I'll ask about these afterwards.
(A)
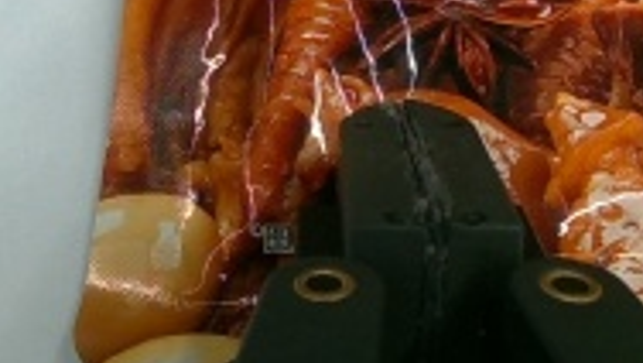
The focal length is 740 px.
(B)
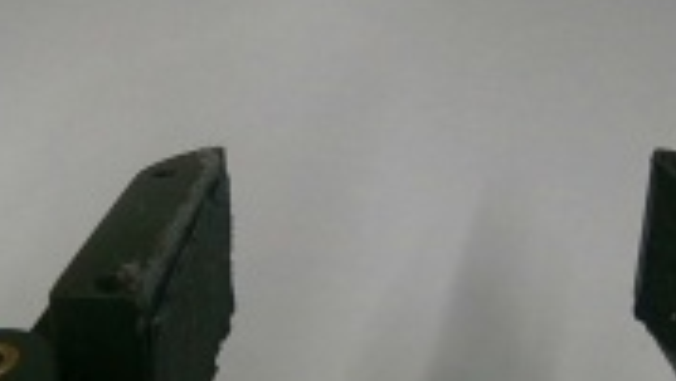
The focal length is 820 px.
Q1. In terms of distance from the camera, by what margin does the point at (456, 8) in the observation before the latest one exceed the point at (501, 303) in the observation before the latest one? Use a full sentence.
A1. The point at (456, 8) in the observation before the latest one sits deeper in the scene than the point at (501, 303) in the observation before the latest one, by 4.3 cm.

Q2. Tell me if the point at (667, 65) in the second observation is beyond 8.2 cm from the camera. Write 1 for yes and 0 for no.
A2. 1

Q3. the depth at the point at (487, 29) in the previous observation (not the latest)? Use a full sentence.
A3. From the lens, the point at (487, 29) in the previous observation (not the latest) is about 11.4 cm away.

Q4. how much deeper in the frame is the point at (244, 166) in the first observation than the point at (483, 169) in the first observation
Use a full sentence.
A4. The extra depth of the point at (244, 166) in the first observation over the point at (483, 169) in the first observation is 2.9 cm.

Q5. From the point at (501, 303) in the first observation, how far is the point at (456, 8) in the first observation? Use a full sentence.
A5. Taking depth into account, the point at (501, 303) in the first observation and the point at (456, 8) in the first observation are 5.8 cm apart.

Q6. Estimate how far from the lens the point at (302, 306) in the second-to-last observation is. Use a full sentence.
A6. The point at (302, 306) in the second-to-last observation appears at a camera distance of 6.8 cm.

